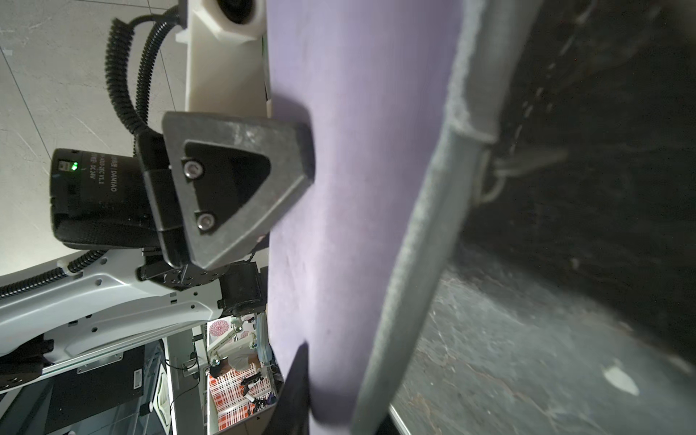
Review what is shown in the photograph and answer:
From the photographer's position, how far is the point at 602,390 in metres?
0.086

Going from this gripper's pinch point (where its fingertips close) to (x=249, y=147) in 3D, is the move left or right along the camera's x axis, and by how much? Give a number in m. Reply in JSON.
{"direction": "left", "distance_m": 0.029}

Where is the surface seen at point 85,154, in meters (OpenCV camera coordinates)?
(-0.158, -0.037, 0.153)

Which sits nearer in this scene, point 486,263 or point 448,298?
point 486,263

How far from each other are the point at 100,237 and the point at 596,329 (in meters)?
0.244

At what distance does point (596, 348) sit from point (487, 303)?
0.127ft

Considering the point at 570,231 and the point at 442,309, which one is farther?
the point at 442,309

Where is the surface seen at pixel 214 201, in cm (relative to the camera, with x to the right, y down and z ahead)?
(-5.1, -0.7, 10.3)

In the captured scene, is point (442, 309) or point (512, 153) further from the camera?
point (442, 309)

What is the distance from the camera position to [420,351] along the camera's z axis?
0.177 m

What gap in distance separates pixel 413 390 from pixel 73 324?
1.142 feet

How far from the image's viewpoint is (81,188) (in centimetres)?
14.7

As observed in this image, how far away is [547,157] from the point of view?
0.284 feet

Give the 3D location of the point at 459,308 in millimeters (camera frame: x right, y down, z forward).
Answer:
(70, 47, 136)

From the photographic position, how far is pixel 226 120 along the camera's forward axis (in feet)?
0.270

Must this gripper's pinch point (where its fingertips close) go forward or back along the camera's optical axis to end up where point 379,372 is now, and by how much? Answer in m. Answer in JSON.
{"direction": "back", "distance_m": 0.028}

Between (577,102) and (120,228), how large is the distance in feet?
0.756

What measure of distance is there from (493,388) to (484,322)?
3.4 cm

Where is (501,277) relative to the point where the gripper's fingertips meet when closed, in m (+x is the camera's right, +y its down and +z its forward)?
(0.075, -0.026, 0.015)

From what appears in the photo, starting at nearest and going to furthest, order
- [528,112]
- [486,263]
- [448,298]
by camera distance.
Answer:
[528,112] < [486,263] < [448,298]

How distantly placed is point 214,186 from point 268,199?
0.033 metres

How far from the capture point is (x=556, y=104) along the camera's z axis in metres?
0.082

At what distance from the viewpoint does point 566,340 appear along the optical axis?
0.093 meters

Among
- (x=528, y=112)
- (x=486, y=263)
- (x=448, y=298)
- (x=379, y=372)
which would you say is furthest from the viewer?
(x=448, y=298)

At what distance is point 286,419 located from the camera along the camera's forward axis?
0.060m

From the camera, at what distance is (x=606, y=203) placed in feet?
0.248

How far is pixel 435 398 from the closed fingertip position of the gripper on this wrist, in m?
0.124
